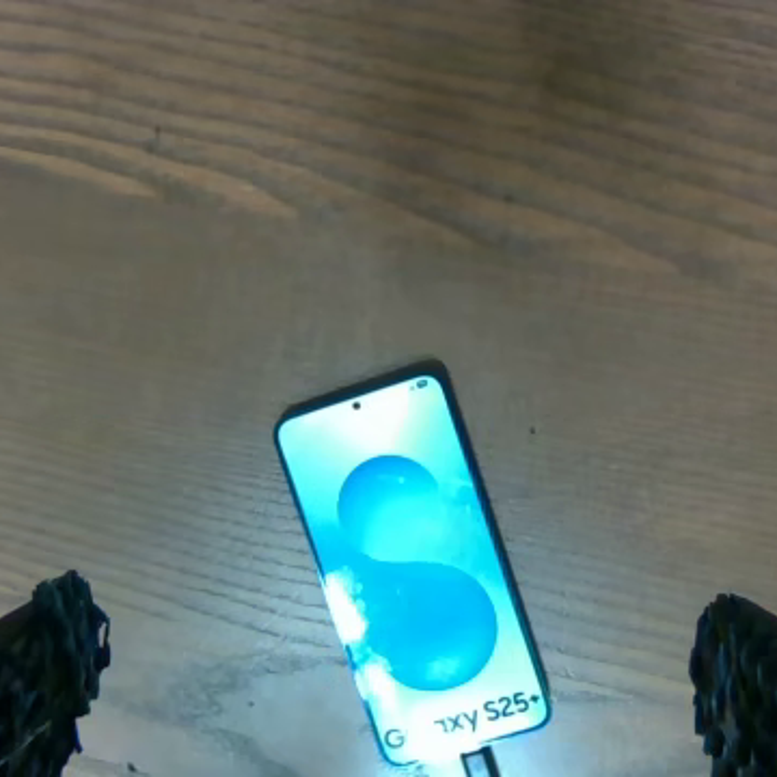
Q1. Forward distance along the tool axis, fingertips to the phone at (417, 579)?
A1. 15.6 cm

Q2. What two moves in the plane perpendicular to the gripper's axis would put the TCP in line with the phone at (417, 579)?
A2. right by 0.9 cm and down by 12.7 cm

